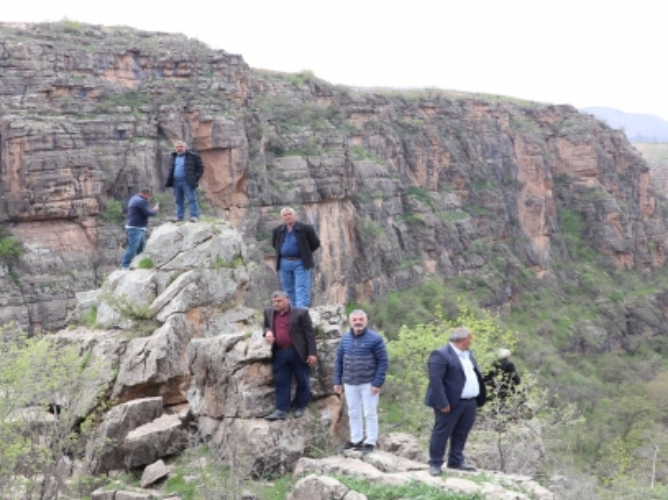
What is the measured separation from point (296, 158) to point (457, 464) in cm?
4606

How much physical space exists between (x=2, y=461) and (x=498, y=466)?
8274 millimetres

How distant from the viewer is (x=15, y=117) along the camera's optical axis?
41.3 m

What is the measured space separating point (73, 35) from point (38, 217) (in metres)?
14.4

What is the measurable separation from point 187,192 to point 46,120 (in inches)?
1197

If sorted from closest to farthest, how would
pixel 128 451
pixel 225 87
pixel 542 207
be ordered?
pixel 128 451
pixel 225 87
pixel 542 207

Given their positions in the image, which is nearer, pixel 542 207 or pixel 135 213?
pixel 135 213

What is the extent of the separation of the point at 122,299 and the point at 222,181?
1326 inches

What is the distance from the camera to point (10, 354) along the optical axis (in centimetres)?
1035

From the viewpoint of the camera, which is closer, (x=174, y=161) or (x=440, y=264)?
(x=174, y=161)

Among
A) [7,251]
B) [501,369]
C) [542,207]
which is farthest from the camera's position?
[542,207]

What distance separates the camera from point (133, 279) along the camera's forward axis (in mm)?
15253

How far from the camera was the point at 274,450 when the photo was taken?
10309 millimetres

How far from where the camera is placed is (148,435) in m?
11.1

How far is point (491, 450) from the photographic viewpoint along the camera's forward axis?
44.1 ft

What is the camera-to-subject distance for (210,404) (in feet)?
37.5

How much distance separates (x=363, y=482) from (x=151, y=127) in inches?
1583

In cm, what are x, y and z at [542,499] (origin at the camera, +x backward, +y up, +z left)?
(-871, -300, -251)

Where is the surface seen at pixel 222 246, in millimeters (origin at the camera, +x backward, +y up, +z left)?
(-15683, 71, 2416)

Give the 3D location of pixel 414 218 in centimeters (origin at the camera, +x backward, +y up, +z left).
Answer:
(-6494, 279, -720)

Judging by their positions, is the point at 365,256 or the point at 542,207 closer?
the point at 365,256

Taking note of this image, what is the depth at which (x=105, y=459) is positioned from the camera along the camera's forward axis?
11.0 metres

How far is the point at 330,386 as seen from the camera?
11.5m
